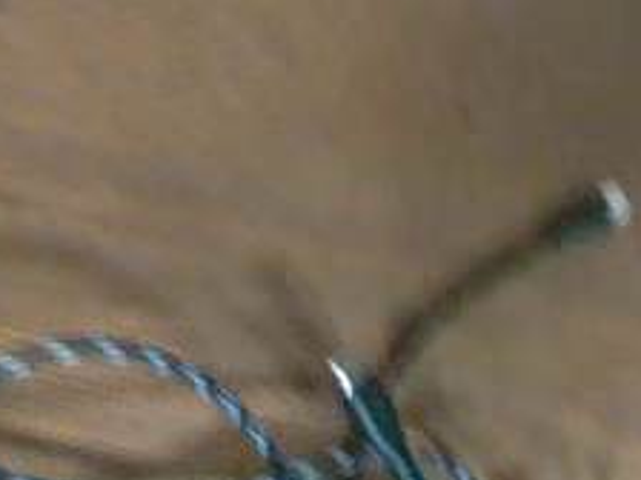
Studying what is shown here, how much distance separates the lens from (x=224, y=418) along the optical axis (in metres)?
0.25

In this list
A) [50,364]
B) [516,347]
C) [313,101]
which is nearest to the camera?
[50,364]

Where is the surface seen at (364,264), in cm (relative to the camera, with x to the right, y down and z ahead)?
(1.2, 0.7, 26.4)

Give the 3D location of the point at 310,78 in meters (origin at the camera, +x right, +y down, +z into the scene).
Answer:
(-0.003, -0.044, 0.258)

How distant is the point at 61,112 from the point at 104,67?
0.02m

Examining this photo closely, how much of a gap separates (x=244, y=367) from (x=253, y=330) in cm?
1.0

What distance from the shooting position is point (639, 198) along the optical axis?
0.30 meters

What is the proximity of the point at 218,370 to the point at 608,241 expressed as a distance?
13.2 cm

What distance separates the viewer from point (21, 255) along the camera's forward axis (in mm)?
228

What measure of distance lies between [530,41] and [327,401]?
12.5 centimetres

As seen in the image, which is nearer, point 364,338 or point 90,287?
point 90,287

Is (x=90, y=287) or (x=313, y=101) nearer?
(x=90, y=287)

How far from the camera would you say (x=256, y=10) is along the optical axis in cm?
25.3

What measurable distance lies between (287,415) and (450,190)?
0.266ft

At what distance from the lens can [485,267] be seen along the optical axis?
0.28 metres

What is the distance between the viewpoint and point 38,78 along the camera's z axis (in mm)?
231

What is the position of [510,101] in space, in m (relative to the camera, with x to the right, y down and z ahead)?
(0.057, -0.041, 0.283)

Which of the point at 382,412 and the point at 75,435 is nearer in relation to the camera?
the point at 75,435

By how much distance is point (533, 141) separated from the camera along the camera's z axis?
28.6 cm

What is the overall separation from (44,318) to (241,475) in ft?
0.22

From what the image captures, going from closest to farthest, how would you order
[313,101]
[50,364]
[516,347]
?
[50,364] < [313,101] < [516,347]

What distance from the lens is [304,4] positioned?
0.848 feet

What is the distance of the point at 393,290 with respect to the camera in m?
0.27
